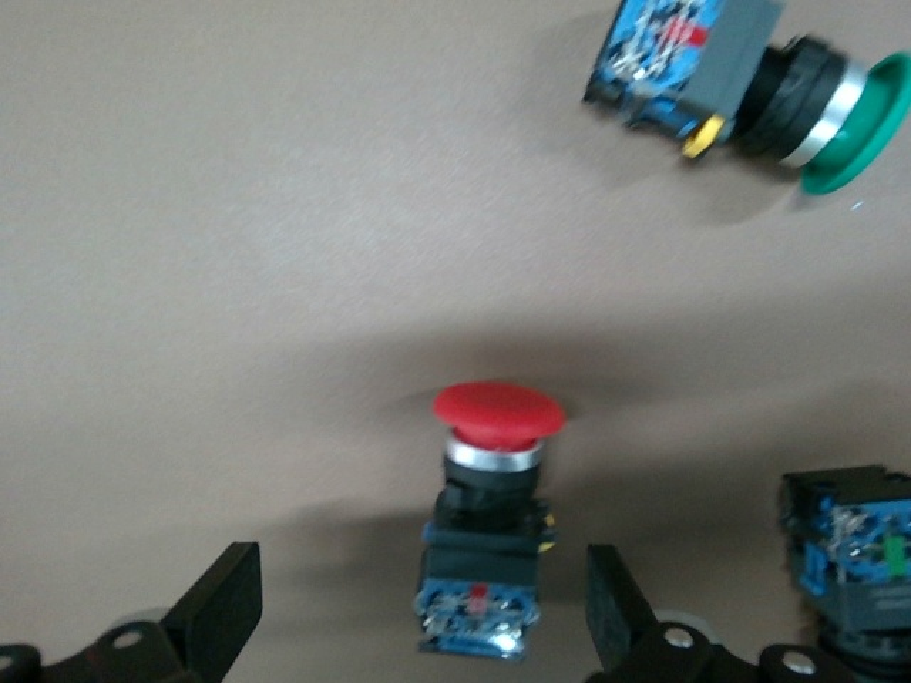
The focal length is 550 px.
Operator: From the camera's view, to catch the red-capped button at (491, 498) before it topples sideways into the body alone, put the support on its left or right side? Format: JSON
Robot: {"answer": "right"}
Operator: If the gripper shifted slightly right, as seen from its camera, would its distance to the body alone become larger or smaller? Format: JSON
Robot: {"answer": "smaller"}
